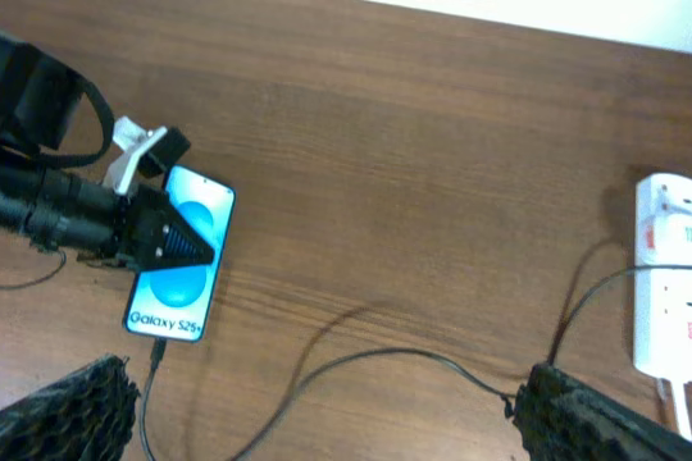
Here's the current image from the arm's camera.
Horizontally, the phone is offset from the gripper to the left.
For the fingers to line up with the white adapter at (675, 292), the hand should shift 33.1 centimetres to the right.
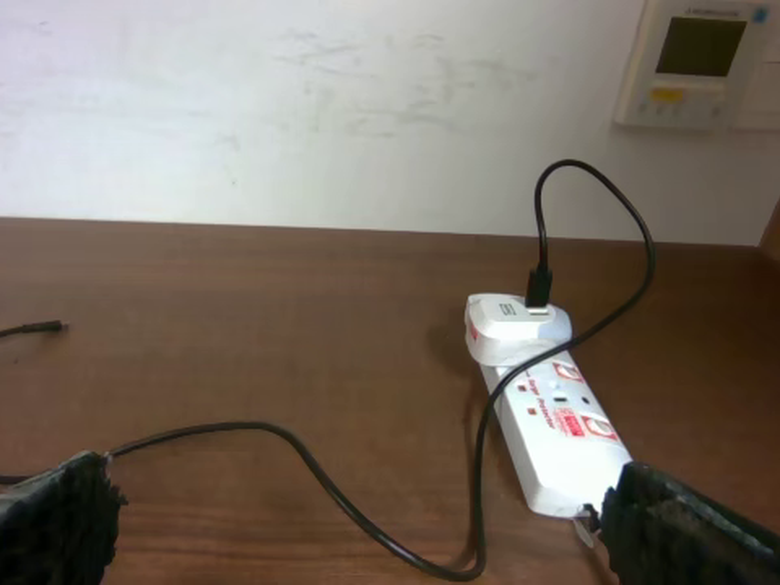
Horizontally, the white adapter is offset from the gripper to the right.
